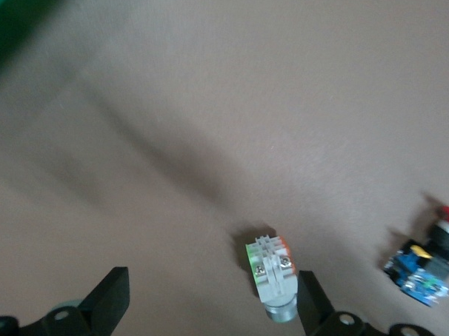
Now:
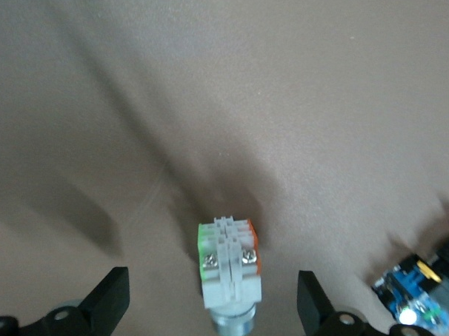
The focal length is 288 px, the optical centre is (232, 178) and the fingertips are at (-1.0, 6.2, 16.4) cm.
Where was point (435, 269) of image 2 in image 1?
[427, 249]
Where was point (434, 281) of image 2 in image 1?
[425, 259]
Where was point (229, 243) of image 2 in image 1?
[270, 255]
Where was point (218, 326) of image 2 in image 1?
[272, 314]
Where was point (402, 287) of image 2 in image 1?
[404, 266]
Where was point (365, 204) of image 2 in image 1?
[366, 207]
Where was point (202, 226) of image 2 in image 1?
[248, 246]
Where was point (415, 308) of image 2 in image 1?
[416, 281]
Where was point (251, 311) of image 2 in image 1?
[293, 300]
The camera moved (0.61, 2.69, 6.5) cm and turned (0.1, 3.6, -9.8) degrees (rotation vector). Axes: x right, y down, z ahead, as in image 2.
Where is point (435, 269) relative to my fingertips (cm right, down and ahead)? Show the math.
Match in image 1: (427, 249)
Lens distortion: small
Without the rotation = (427, 249) rotated by (-0.1, -3.6, 9.8) degrees = (388, 276)
Shift in x = 388 - 435 = -47 px
Pixels from centre = 388 - 232 = 156 px
Depth = (focal length * move right - pixels from centre * move ahead) / shift = (288 * 0.61 - 156 * 6.5) / (-47) = (175.68 - 1014) / (-47) = -838.32 / (-47) = 17.8 cm
Right of the camera: about 12.7 cm
Down from the camera: about 5.7 cm
From the fingertips = (right, down, depth) - fingertips = (12.7, 5.7, 17.8) - (-1.0, 6.2, 16.4) = (13.7, -0.5, 1.4) cm
Is that point where the fingertips would close? no
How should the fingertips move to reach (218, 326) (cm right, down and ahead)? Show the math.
Match in image 1: (272, 314)
Lens distortion: small
Without the rotation = (272, 314) rotated by (-0.1, -3.6, 9.8) degrees = (230, 317)
Shift in x = 230 - 218 = 12 px
Pixels from centre = 230 - 232 = -2 px
Depth = (focal length * move right - pixels from centre * move ahead) / shift = (288 * 0.61 - (-2) * 6.5) / 12 = (175.68 - (-13)) / 12 = 188.68 / 12 = 15.7 cm
Right of the camera = (x - centre x) * depth / focal length = (218 - 232) * 15.7 / 288 = -0.8 cm
Down from the camera = (y - centre y) * depth / focal length = (326 - 178) * 15.7 / 288 = 8.1 cm
From the fingertips = (right, down, depth) - fingertips = (-0.8, 8.1, 15.7) - (-1.0, 6.2, 16.4) = (0.2, 1.9, -0.7) cm
Is that point where the fingertips would close? no
